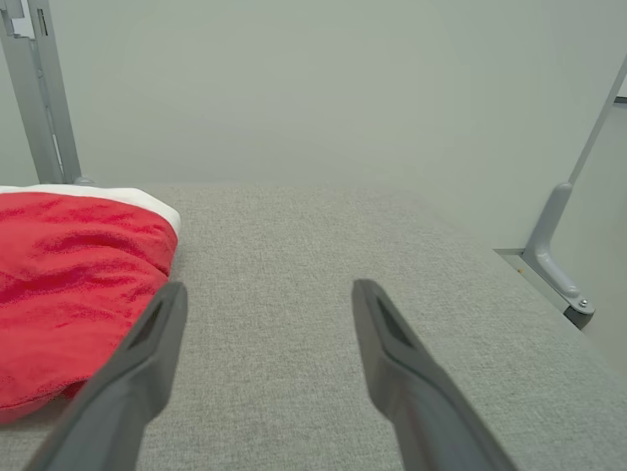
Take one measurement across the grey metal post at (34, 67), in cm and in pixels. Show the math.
Real span ≈ 7.5 cm
Opposite edges: (10, 73), (58, 62)
Span in the image = √((58 - 10)² + (73 - 62)²) = 49 px
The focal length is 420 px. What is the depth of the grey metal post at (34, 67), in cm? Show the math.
Distance from the camera = focal length · real span / span in the image = 420 · 7.5 / 49 = 64.3 cm
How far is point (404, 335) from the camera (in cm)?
8.7
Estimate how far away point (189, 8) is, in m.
0.61
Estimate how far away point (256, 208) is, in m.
0.40
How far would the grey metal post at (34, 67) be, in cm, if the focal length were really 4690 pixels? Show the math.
Distance from the camera = focal length · real span / span in the image = 4690 · 7.5 / 49 = 717.9 cm
